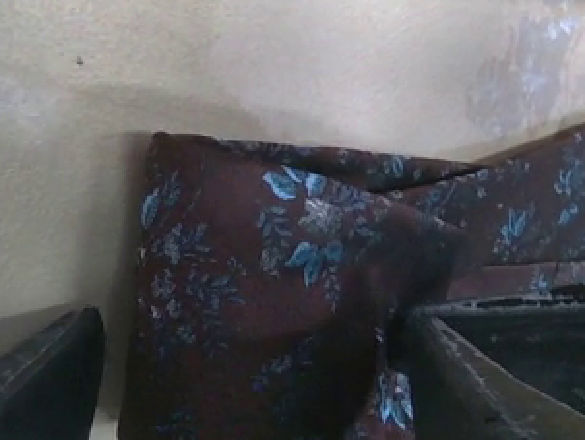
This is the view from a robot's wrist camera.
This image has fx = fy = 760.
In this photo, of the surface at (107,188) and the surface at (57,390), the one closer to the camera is the surface at (57,390).
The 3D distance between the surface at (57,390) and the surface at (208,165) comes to 4.5 cm.
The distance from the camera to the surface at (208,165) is 13.3 cm.
